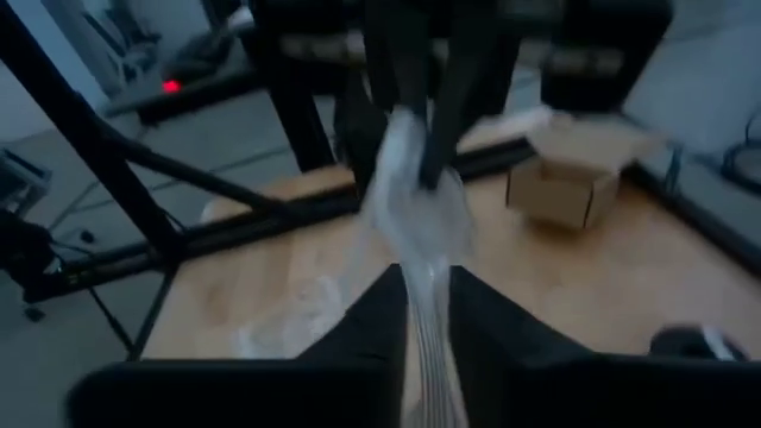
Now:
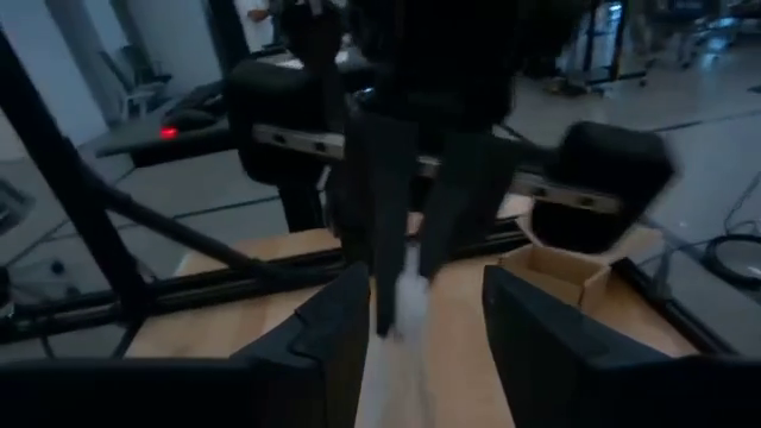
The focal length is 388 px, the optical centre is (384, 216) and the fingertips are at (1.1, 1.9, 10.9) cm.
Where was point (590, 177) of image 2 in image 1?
[593, 35]
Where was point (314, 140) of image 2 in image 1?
[337, 44]
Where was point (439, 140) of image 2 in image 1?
[447, 27]
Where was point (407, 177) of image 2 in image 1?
[423, 58]
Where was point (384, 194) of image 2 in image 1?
[405, 76]
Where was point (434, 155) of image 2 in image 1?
[444, 37]
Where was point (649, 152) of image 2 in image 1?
[647, 2]
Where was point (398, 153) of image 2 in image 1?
[414, 37]
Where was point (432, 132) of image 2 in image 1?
[442, 18]
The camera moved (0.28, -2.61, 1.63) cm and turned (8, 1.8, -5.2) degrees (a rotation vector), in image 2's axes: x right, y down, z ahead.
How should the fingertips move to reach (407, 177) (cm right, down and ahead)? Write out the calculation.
Same point in image 1: (423, 58)
Lens distortion: small
With the camera's turn undone = (423, 58) rotated by (-8, -1.8, 5.2) degrees = (420, 122)
Disparity in y = 122 − 177 = -55 px
Pixels from centre = 122 − 216 = -94 px
Depth = (focal length × move down − pixels from centre × move ahead) ÷ disparity = (388 × (-2.61) − (-94) × 1.63) ÷ (-55) = (-1012.68 − (-153.22)) ÷ (-55) = -859.46 ÷ (-55) = 15.6 cm
Right of the camera = (x − centre x) × depth ÷ focal length = (407 − 384) × 15.6 ÷ 388 = 0.9 cm
Down from the camera = (y − centre y) × depth ÷ focal length = (177 − 216) × 15.6 ÷ 388 = -1.6 cm
Offset = (right, down, depth) − fingertips = (0.9, -1.6, 15.6) − (1.1, 1.9, 10.9) = (-0.2, -3.5, 4.7) cm
Between the fingers? no
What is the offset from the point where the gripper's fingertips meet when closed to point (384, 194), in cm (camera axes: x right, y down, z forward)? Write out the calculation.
Same point in image 1: (405, 76)
Lens distortion: small
With the camera's turn undone = (405, 76) rotated by (-8, -1.8, 5.2) degrees = (402, 137)
Disparity in y = 137 − 194 = -57 px
Pixels from centre = 137 − 216 = -79 px
Depth = (focal length × move down − pixels from centre × move ahead) ÷ disparity = (388 × (-2.61) − (-79) × 1.63) ÷ (-57) = (-1012.68 − (-128.77)) ÷ (-57) = -883.91 ÷ (-57) = 15.5 cm
Right of the camera = (x − centre x) × depth ÷ focal length = (384 − 384) × 15.5 ÷ 388 = 0.0 cm
Down from the camera = (y − centre y) × depth ÷ focal length = (194 − 216) × 15.5 ÷ 388 = -0.9 cm
Offset = (right, down, depth) − fingertips = (0.0, -0.9, 15.5) − (1.1, 1.9, 10.9) = (-1.1, -2.8, 4.6) cm
Between the fingers? no
